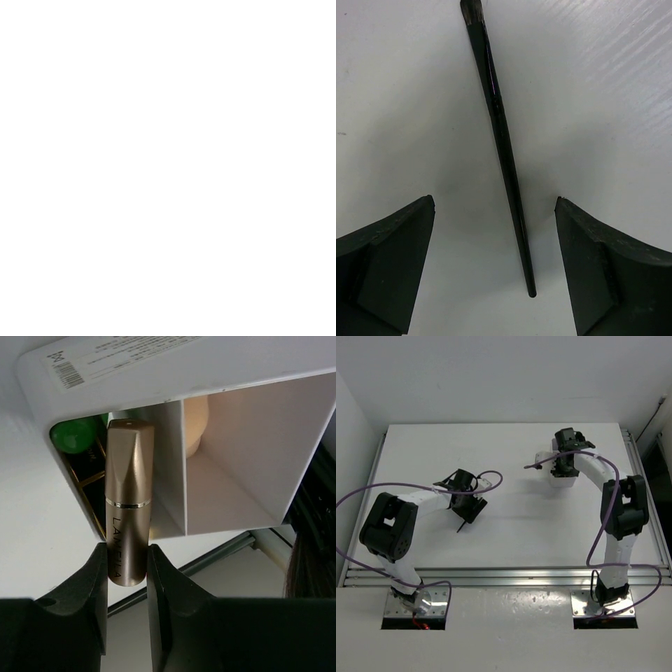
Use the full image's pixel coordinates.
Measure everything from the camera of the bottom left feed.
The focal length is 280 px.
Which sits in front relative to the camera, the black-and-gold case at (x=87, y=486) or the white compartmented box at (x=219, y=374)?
The white compartmented box.
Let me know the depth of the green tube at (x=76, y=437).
10.8 centimetres.
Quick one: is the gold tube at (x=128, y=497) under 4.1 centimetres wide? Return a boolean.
True
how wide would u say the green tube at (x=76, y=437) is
1.8 centimetres.
